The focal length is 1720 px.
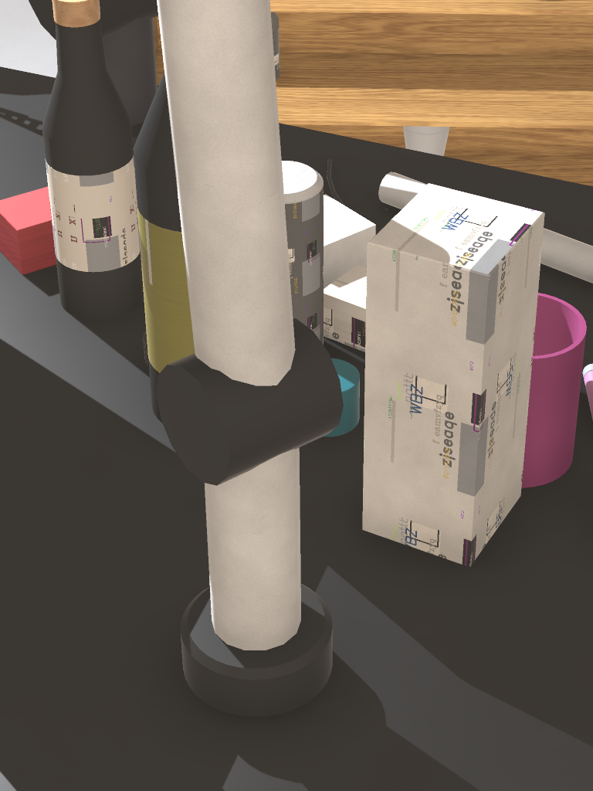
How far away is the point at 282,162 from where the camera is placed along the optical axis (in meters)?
1.118

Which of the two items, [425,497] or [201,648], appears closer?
[201,648]

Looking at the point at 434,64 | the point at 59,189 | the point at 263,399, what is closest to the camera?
the point at 263,399

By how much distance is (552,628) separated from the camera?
37.57 inches

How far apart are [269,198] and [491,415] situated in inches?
9.77

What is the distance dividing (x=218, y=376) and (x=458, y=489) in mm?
224

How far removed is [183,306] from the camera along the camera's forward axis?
1.046 meters

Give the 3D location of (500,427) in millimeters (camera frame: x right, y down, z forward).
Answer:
(115, 18, 972)

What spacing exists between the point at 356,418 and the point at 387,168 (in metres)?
0.351

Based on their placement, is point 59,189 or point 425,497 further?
point 59,189

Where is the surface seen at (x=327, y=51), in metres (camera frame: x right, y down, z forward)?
(0.053, -0.582, 2.911)

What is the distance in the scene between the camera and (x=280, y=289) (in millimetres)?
782

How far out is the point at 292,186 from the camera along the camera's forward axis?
3.581 feet

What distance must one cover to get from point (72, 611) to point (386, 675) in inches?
7.19

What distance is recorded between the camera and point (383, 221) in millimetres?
1322

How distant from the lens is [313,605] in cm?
92.0

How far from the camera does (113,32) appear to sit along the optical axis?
1325mm
